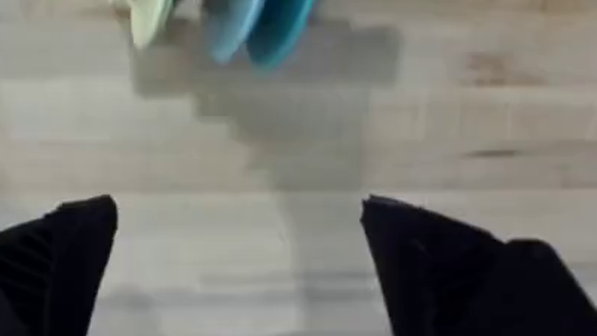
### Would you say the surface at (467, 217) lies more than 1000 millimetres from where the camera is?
no

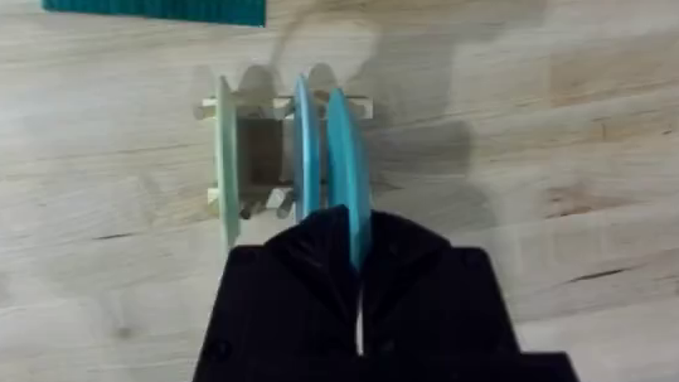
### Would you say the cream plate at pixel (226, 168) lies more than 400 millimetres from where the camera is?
no

